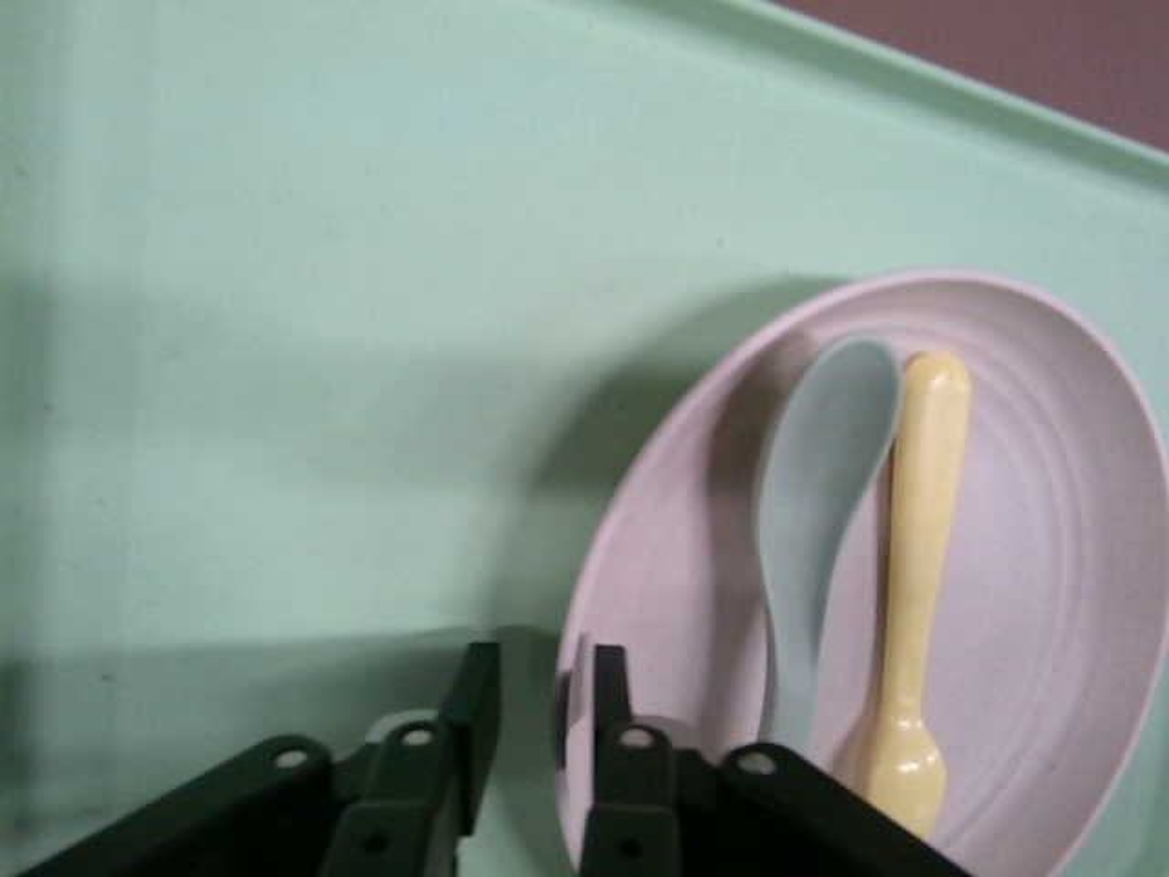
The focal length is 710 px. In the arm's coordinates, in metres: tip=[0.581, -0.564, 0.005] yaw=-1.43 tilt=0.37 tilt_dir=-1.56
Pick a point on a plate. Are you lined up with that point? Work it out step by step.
Plate: pixel (1053, 602)
Spot straight below the gripper: (545, 714)
Error right in the image: about 0.166 m
Error up in the image: about 0.003 m
Image right, in the arm's axes = (cos(yaw), sin(yaw)) = (cos(-1.43), sin(-1.43)) = (0.140, -0.990)
Image up, in the arm's axes = (-sin(yaw), cos(yaw)) = (0.990, 0.140)
Move = error right * image right + error up * image up = 0.166 * (0.140, -0.990) + 0.003 * (0.990, 0.140) = (0.026, -0.164) m
Goal = tip + move = (0.581, -0.564) + (0.026, -0.164) = (0.607, -0.728) m
Length of the move = sqrt(0.026^2 + (-0.164)^2) = 0.166 m
Lined up (within 0.02 m)? 0.166 >= 0.02, so no
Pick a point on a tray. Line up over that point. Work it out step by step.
Tray: pixel (368, 278)
Spot straight below the gripper: (545, 714)
Error right in the image: about -0.033 m
Error up in the image: about 0.099 m
Image right, in the arm's axes = (cos(yaw), sin(yaw)) = (cos(-1.43), sin(-1.43)) = (0.140, -0.990)
Image up, in the arm's axes = (-sin(yaw), cos(yaw)) = (0.990, 0.140)
Move = error right * image right + error up * image up = -0.033 * (0.140, -0.990) + 0.099 * (0.990, 0.140) = (0.093, 0.047) m
Goal = tip + move = (0.581, -0.564) + (0.093, 0.047) = (0.674, -0.517) m
Length of the move = sqrt(0.093^2 + 0.047^2) = 0.104 m
Lined up before the move (within 0.02 m)? 0.104 >= 0.02, so no
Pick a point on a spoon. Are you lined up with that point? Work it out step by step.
Spoon: pixel (833, 430)
Spot straight below the gripper: (545, 714)
Error right in the image: about 0.071 m
Error up in the image: about 0.064 m
Image right, in the arm's axes = (cos(yaw), sin(yaw)) = (cos(-1.43), sin(-1.43)) = (0.140, -0.990)
Image up, in the arm's axes = (-sin(yaw), cos(yaw)) = (0.990, 0.140)
Move = error right * image right + error up * image up = 0.071 * (0.140, -0.990) + 0.064 * (0.990, 0.140) = (0.073, -0.061) m
Goal = tip + move = (0.581, -0.564) + (0.073, -0.061) = (0.654, -0.625) m
Length of the move = sqrt(0.073^2 + (-0.061)^2) = 0.095 m
Lined up (within 0.02 m)? 0.095 >= 0.02, so no
